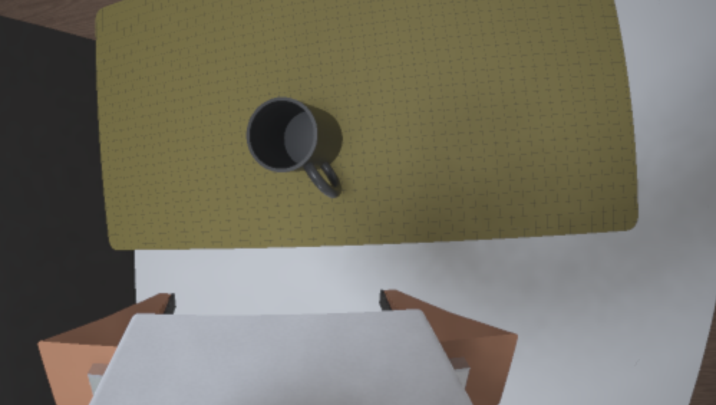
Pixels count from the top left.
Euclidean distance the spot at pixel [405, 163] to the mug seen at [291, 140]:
12.2 cm
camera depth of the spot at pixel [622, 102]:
42.9 cm
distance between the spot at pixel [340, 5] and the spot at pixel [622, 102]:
31.2 cm
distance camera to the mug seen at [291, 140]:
49.6 cm
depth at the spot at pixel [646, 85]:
42.3 cm
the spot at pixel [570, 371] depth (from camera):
46.2 cm
